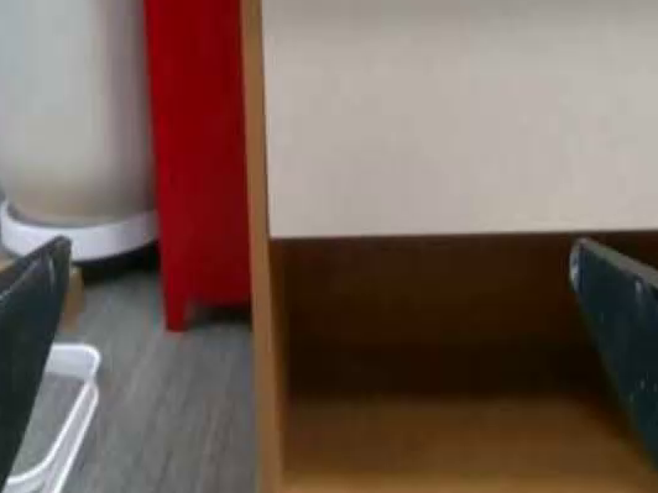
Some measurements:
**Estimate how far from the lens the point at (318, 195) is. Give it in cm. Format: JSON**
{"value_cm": 41.0}

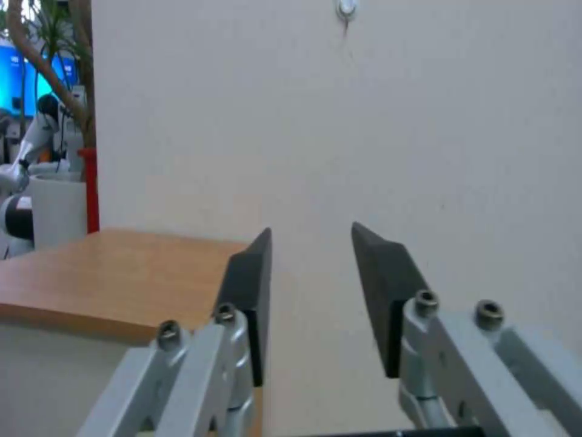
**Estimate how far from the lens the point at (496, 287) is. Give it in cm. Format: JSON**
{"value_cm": 63.6}

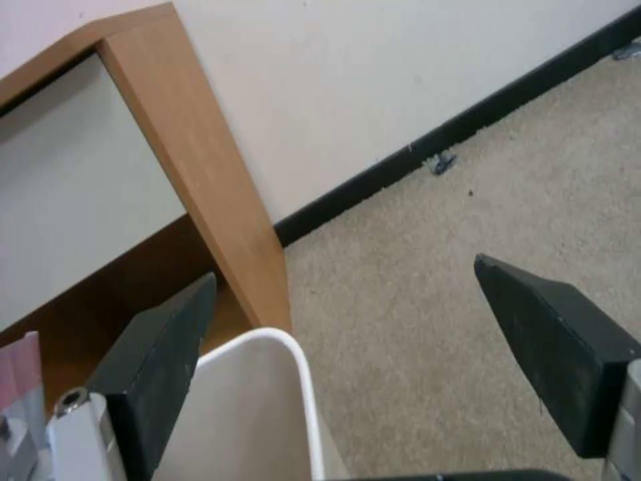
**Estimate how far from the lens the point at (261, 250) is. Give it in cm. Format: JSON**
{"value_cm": 61.5}

